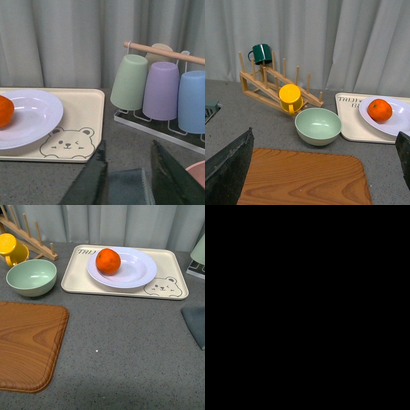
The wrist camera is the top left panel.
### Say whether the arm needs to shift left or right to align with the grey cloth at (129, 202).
right

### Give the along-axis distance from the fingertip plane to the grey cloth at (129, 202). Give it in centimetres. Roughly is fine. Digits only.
18

